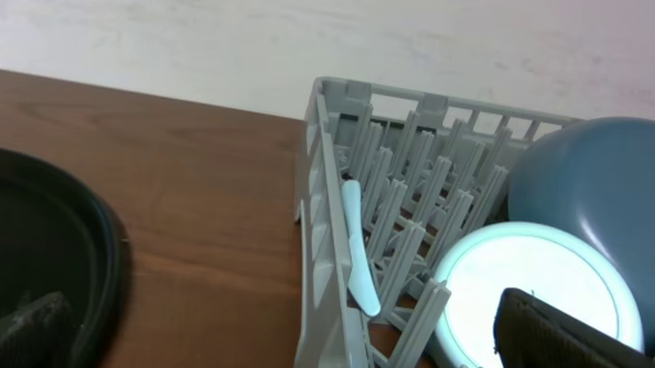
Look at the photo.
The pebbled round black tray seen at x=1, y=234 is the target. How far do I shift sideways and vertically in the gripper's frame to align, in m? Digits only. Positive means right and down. [-0.223, 0.106]
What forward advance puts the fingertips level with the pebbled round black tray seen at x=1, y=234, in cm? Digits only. 20.2
